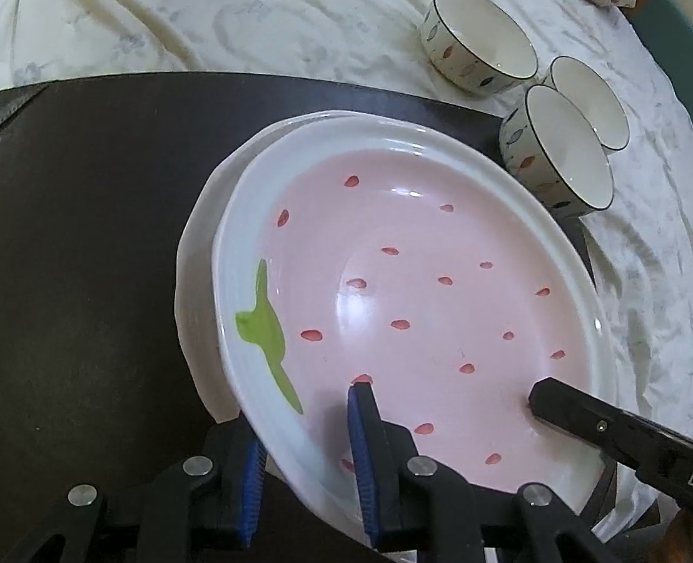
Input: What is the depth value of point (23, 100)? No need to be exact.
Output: 16 centimeters
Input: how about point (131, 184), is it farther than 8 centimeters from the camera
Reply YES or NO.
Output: YES
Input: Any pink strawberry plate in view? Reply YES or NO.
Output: YES
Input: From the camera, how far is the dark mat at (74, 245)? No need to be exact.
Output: 16 centimeters
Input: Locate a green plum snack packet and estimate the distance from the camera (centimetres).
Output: Not in the image
